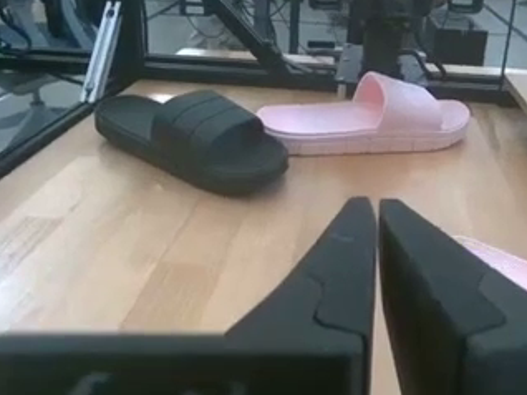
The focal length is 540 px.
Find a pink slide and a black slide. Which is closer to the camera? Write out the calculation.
Pink slide: at (393, 120), depth ≈ 56.3 cm
Black slide: at (194, 135), depth ≈ 47.5 cm
Comparison: 47.5 < 56.3
Closer: black slide
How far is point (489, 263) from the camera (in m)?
0.356
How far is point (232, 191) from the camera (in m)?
0.467
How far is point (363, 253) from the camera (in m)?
0.082
